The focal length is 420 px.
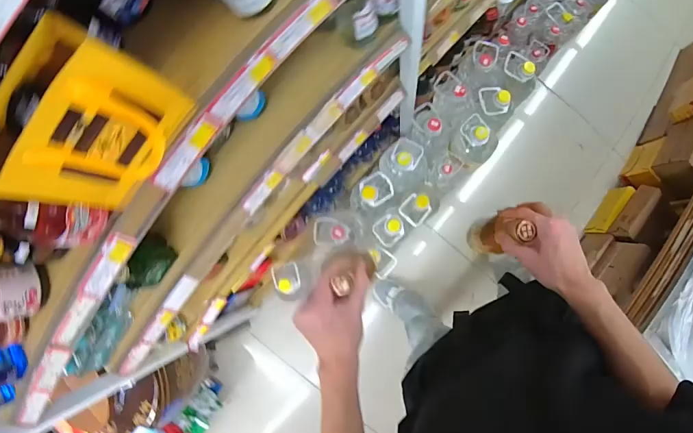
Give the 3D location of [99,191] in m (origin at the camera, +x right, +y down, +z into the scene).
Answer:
(-0.239, -0.033, 0.359)

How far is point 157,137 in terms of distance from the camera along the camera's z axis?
37.6 centimetres

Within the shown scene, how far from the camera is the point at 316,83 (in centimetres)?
69.4

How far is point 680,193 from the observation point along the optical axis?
1020 millimetres

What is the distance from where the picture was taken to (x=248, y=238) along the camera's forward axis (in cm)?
100.4

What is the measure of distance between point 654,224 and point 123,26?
1428 mm

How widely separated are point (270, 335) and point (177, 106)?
4.374ft

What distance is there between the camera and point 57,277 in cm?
42.3

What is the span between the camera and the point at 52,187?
0.294 meters

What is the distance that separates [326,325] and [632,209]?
1252 millimetres

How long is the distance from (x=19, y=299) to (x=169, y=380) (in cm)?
69.4

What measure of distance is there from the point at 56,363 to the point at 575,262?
696mm

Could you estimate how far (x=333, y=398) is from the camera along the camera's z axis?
50.7 centimetres

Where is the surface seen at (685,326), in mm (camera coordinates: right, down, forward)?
(776, 210, 701)

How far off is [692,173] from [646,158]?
1.085ft

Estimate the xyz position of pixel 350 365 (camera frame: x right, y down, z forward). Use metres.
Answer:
(0.005, 0.192, 0.521)

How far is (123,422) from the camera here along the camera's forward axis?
33.99 inches

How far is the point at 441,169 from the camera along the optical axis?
55.91 inches
